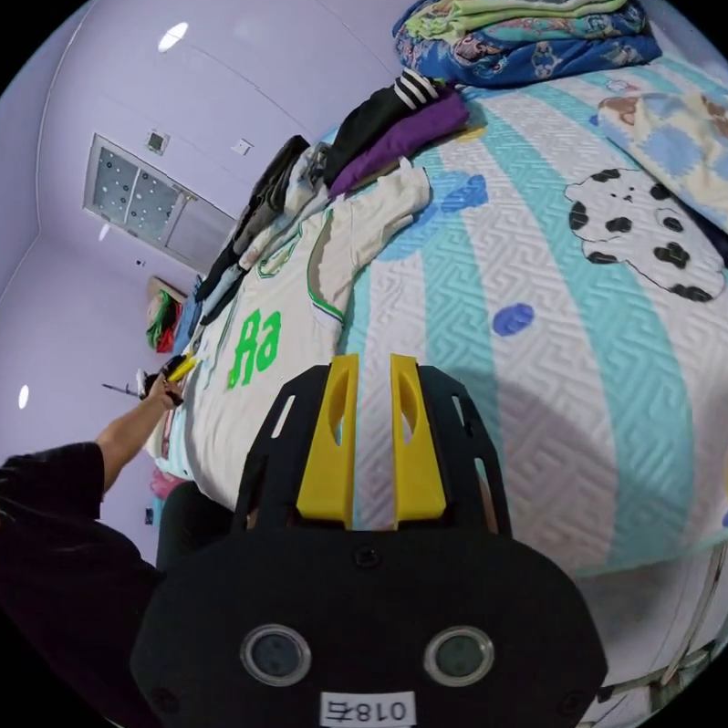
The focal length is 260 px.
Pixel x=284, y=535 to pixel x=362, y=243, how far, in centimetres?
Approximately 38.5 cm.
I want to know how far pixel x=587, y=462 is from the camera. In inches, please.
Approximately 5.1 in.
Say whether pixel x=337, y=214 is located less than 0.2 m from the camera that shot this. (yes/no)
No.
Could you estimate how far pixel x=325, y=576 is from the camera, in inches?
Approximately 1.6 in.
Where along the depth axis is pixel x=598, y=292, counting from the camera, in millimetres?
Approximately 158 mm.
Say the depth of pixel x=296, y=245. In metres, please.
Approximately 0.554 m.
